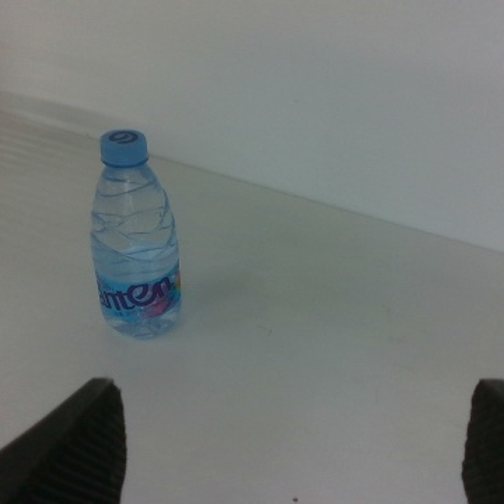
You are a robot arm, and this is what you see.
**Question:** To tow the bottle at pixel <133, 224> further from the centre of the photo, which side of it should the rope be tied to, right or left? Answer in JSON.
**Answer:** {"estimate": "left"}

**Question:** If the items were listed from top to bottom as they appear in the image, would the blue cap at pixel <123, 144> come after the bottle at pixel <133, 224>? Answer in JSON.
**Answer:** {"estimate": "no"}

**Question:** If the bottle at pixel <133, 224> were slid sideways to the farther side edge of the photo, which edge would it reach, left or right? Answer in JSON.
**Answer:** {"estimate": "right"}

